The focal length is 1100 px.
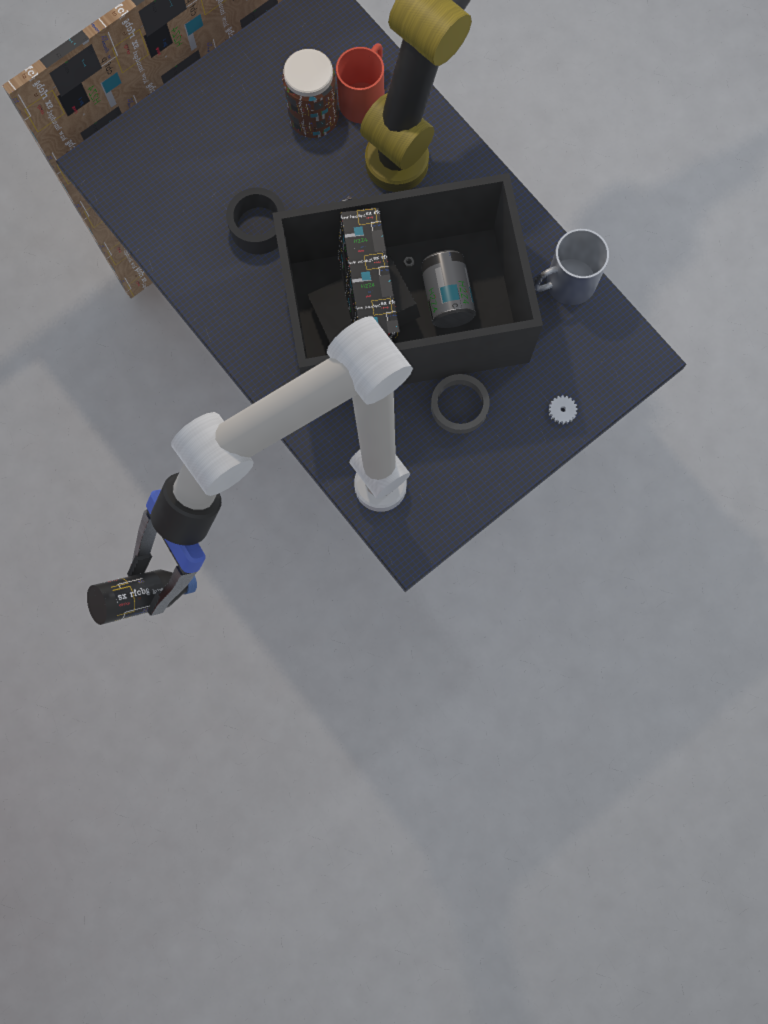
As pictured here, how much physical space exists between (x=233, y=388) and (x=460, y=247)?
0.774 m

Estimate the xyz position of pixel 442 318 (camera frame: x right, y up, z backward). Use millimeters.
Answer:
(97, 319, -1806)

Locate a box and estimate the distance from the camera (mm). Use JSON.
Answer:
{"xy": [366, 270], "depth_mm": 1681}

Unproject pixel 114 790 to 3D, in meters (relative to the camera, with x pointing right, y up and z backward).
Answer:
(-0.566, -0.585, -2.300)

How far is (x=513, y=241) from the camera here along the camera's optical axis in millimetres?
1735

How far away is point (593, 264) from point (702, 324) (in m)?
0.741

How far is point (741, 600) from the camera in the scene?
7.778 ft

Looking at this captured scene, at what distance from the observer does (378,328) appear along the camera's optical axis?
1180 millimetres

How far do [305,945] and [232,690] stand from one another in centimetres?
53.9

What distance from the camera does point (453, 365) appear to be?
179.3 cm

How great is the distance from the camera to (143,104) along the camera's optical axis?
1.953 m

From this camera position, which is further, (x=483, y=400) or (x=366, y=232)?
(x=483, y=400)

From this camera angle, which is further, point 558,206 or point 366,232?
point 558,206

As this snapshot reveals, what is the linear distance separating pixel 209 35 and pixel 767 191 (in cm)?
136.4

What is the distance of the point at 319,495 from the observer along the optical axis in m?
2.425

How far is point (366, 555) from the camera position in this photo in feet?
7.864

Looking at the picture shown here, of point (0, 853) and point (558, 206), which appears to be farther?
point (558, 206)

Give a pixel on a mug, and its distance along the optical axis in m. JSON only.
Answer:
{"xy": [359, 74], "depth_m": 1.930}

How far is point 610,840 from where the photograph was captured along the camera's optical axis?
2.272 metres
